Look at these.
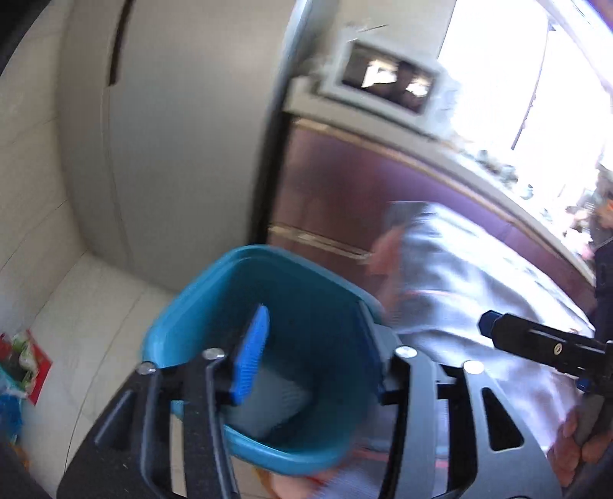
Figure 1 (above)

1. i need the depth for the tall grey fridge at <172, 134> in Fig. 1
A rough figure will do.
0.42 meters
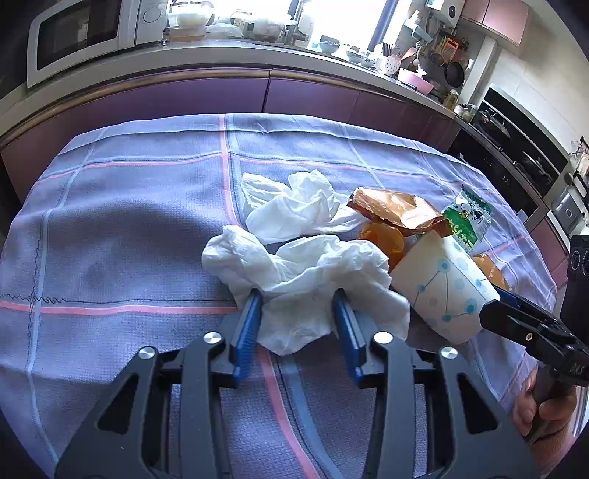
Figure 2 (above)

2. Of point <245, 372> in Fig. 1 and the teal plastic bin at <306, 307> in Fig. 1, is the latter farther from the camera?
yes
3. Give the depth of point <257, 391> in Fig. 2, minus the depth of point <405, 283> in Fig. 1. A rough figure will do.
-0.13 meters
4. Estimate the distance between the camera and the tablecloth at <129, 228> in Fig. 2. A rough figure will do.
0.12 meters
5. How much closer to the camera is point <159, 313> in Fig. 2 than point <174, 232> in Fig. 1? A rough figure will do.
0.49 meters
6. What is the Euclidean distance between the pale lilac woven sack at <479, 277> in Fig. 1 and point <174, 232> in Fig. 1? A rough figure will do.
0.69 meters
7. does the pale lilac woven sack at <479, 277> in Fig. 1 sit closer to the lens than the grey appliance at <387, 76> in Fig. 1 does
yes
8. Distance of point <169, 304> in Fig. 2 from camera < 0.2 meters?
yes
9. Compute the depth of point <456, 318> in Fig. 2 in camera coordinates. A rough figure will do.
0.11 meters
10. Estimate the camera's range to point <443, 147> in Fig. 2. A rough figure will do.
1.17 meters
